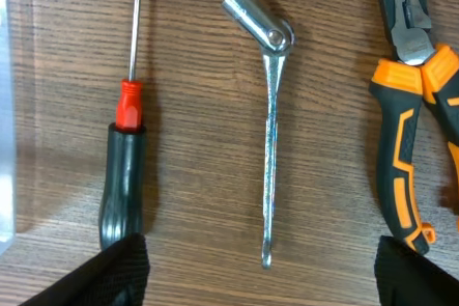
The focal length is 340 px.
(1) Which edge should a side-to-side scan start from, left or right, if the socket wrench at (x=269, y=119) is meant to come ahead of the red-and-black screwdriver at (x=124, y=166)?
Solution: right
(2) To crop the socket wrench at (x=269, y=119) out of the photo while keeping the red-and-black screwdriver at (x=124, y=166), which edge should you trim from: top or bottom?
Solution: top
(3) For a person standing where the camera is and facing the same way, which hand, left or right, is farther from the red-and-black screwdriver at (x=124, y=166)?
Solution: right
